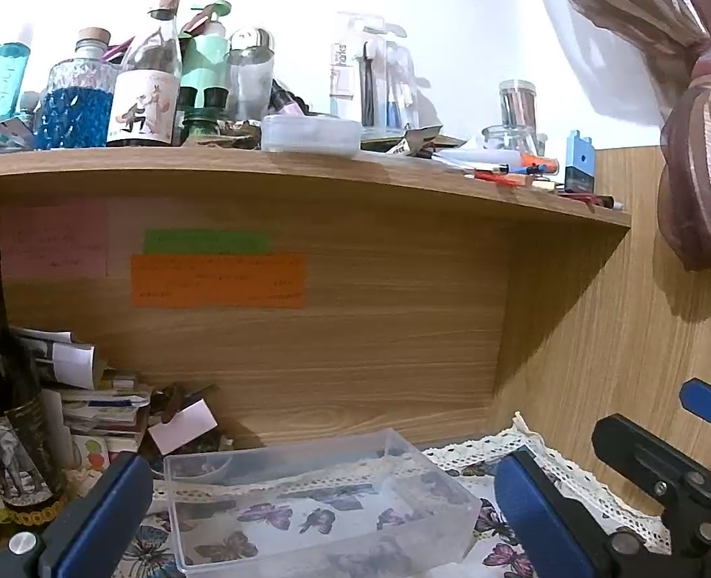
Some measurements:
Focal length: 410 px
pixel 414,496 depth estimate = 403 millimetres
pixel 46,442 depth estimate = 258 millimetres
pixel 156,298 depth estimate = 440 millimetres
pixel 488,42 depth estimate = 569 millimetres
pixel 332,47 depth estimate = 433 millimetres
